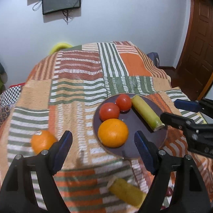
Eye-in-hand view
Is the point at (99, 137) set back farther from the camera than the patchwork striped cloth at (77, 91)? no
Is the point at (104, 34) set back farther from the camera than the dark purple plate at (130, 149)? yes
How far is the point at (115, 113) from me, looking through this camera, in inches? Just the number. 9.2
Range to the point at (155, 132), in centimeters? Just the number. 22.8
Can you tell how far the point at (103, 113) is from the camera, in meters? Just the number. 0.233
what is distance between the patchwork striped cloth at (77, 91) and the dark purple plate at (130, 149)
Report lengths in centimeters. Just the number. 23.9
